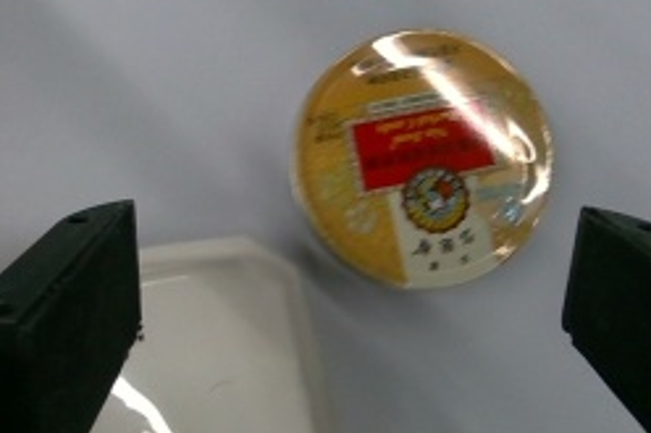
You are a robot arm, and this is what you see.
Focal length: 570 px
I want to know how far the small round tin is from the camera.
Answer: Estimated at 15.4 cm.
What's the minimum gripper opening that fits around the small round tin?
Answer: Approximately 7.0 cm.
